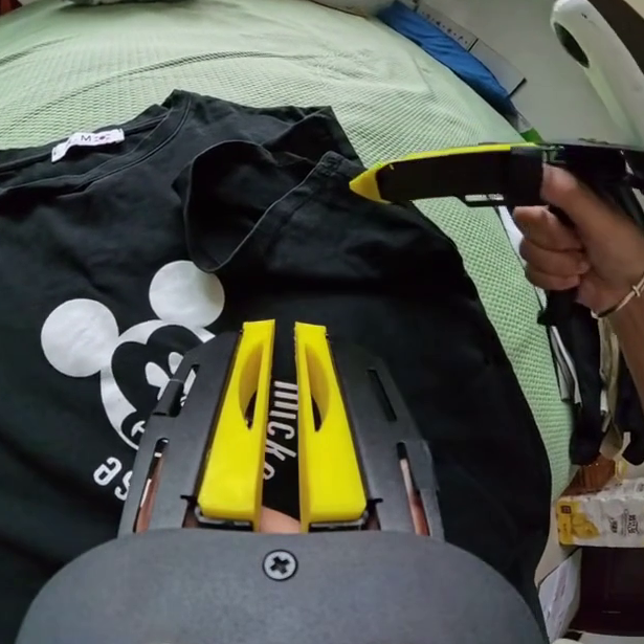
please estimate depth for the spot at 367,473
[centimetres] Around 6.9 cm.
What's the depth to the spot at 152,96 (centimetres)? Around 26.5 cm.
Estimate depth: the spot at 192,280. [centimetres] Around 20.5 cm.
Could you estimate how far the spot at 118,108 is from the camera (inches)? Around 9.4 in.
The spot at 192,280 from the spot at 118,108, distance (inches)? Around 10.2 in.
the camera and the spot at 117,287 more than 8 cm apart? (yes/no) Yes.
